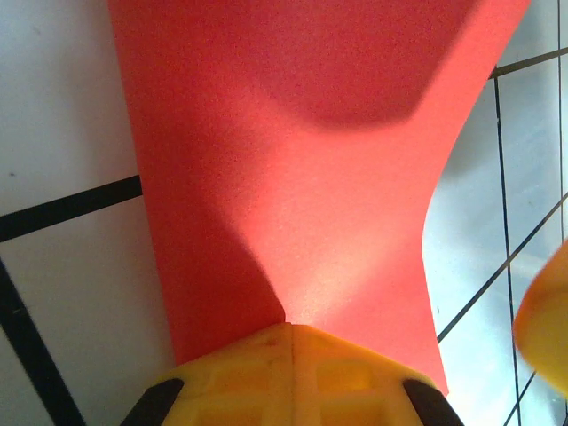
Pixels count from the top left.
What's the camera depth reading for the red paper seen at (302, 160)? 93 mm
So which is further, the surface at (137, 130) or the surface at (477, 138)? the surface at (477, 138)
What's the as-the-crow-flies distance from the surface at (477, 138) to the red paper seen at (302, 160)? 108 mm
